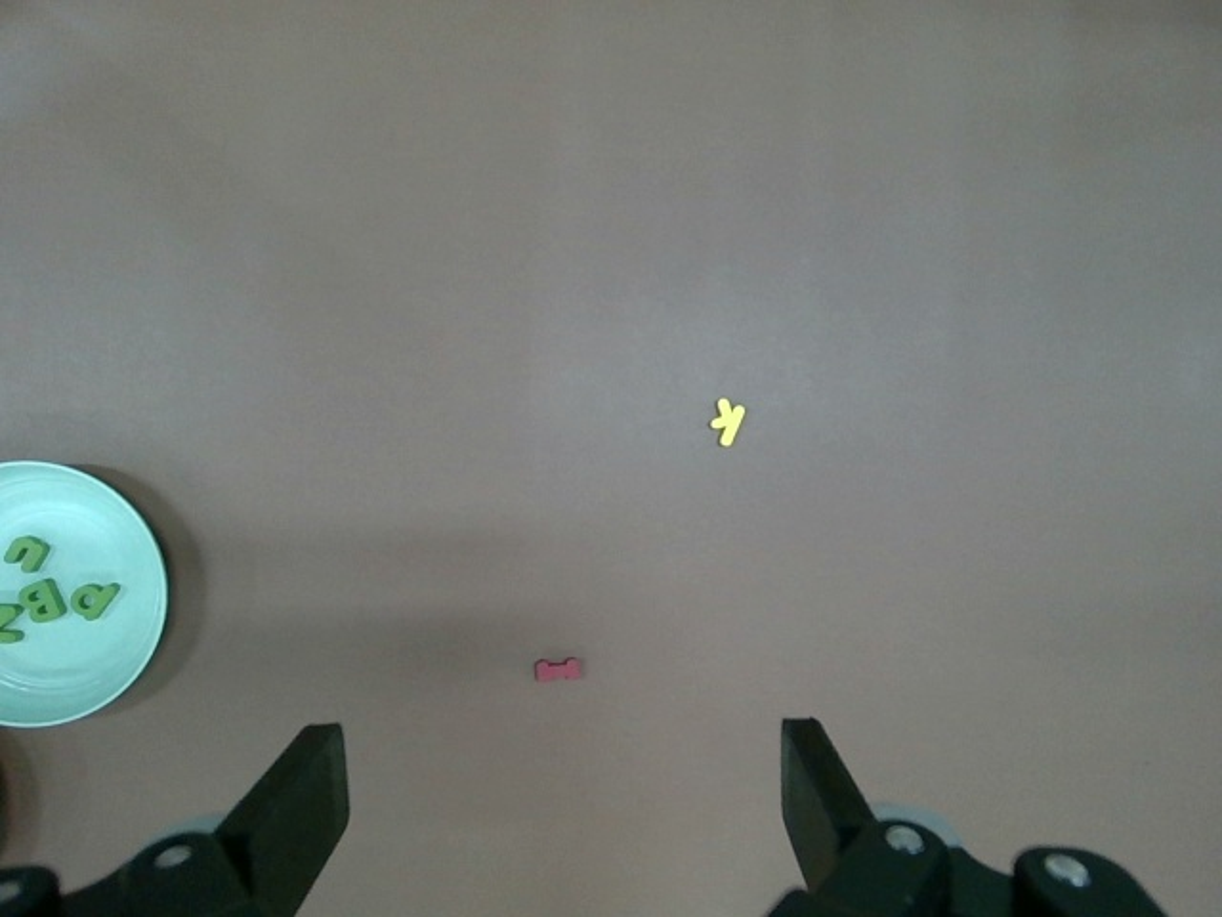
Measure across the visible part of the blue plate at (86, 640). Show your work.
Physical size: about 17.9 cm
Edge pixels: (84, 474), (84, 715)
Apparent size = 715 - 474 = 241 px
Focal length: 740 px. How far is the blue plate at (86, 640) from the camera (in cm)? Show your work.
Distance = focal length * physical size / apparent size = 740 * 17.9 / 241 = 55.0 cm
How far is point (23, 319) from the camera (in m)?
0.56
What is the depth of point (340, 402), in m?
0.57
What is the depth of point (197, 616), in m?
0.57
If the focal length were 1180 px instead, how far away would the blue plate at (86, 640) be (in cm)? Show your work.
Distance = focal length * physical size / apparent size = 1180 * 17.9 / 241 = 87.6 cm
